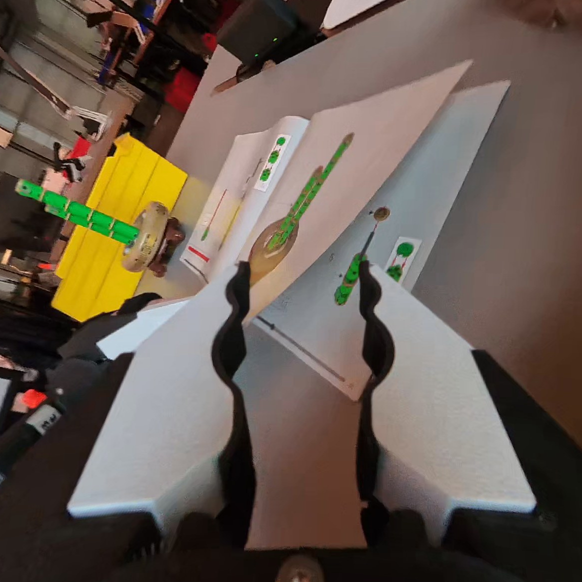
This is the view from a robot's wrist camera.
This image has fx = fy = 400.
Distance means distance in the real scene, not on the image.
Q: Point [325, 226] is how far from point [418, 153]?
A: Somewhere around 6.9 cm.
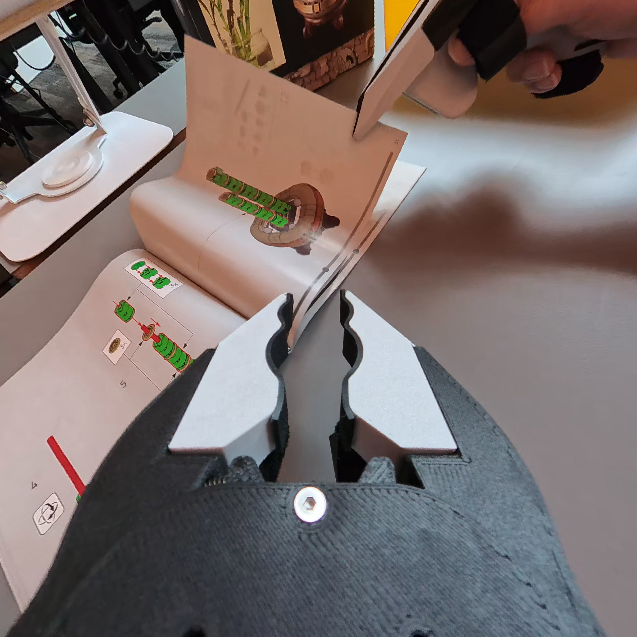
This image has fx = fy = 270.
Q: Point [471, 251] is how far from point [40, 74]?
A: Somewhere around 416.5 cm.
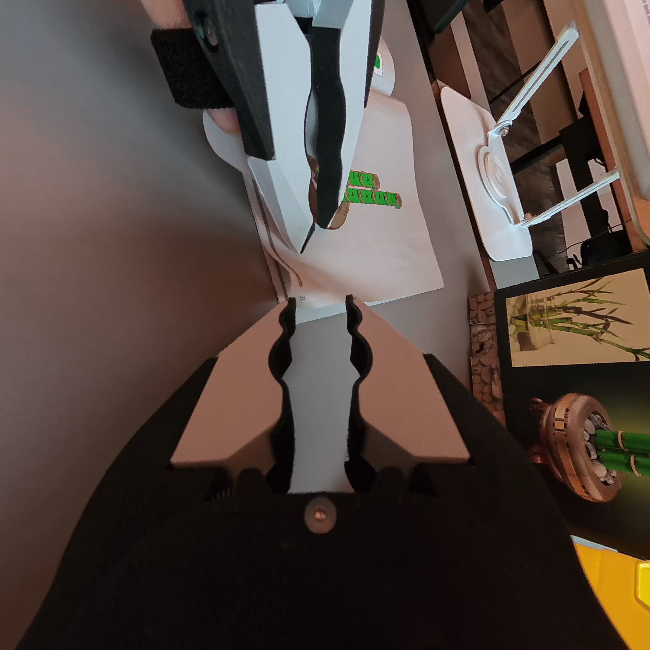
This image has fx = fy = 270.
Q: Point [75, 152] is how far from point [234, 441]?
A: Somewhere around 14.0 cm.
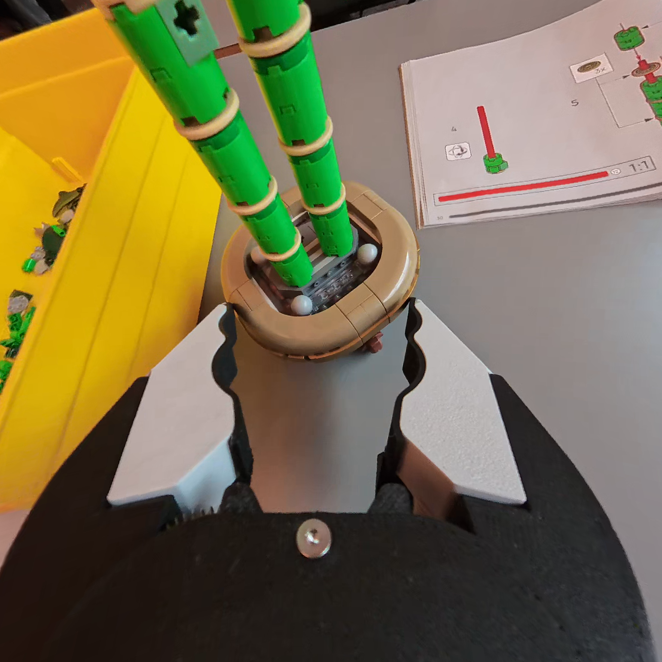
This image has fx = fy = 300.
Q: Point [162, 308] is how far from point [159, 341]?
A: Somewhere around 1.9 cm.
